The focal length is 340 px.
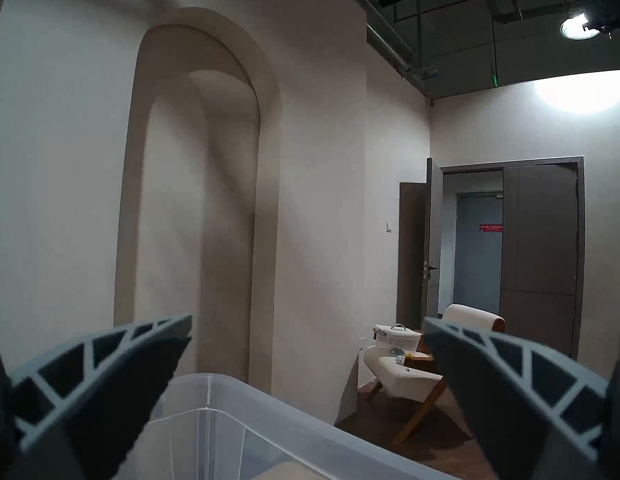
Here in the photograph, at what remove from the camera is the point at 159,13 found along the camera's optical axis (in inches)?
48.05

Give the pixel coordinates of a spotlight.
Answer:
[580, 24]

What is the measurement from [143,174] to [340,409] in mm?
1871

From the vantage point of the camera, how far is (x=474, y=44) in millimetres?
4564

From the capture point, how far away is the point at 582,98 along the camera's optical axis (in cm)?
292.5

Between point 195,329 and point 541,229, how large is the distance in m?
3.26

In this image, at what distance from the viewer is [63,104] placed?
98.3 centimetres

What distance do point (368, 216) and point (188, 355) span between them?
1850mm

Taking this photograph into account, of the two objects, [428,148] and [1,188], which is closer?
[1,188]

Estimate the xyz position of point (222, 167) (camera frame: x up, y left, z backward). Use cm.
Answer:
(36.8, 45.1, -171.9)

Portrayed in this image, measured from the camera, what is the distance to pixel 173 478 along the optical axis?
35.9cm

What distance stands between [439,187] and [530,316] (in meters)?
1.58

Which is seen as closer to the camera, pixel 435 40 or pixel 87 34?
pixel 87 34

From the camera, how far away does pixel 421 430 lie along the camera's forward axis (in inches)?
83.57

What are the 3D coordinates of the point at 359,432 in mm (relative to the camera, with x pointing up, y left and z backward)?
(-1213, -312, -2084)

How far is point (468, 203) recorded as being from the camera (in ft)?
17.55

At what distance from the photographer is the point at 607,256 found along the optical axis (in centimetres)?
279.6

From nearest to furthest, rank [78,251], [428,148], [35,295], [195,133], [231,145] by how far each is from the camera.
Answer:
[35,295]
[78,251]
[195,133]
[231,145]
[428,148]
